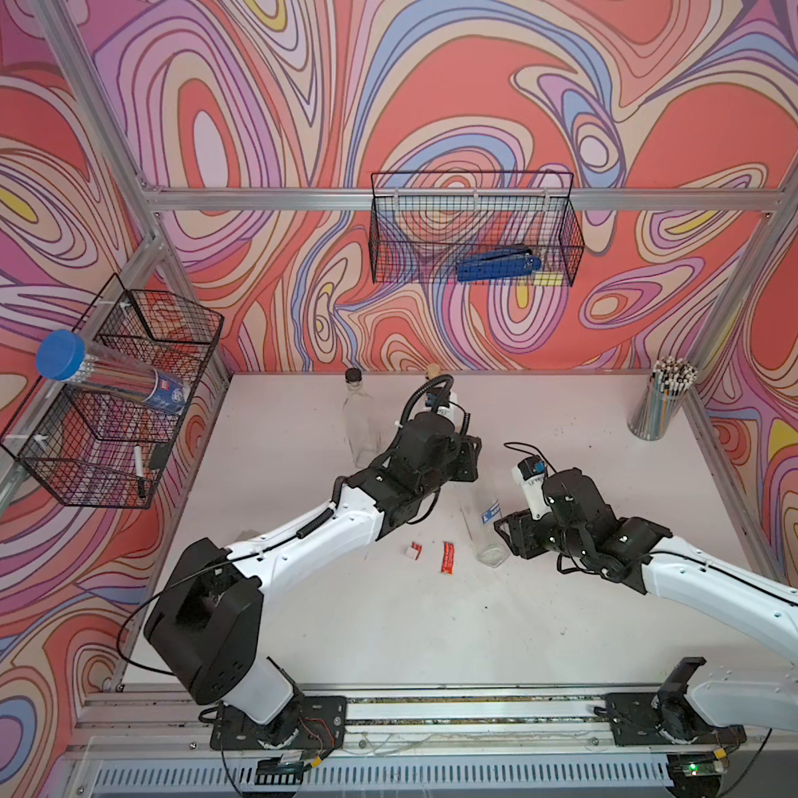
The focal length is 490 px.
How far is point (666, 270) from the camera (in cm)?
104.7
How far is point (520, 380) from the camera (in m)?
1.262
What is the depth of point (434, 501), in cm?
74.0
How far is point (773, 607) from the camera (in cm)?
47.3
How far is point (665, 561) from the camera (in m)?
0.556
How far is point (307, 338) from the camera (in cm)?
118.3
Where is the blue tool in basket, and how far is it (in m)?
(499, 264), 0.829 m
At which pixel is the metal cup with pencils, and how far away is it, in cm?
(671, 376), 96.8 cm
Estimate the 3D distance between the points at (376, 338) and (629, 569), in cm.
80.2
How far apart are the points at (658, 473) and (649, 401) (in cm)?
16.6
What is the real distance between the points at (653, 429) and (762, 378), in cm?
23.1
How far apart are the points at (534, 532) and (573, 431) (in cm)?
44.5
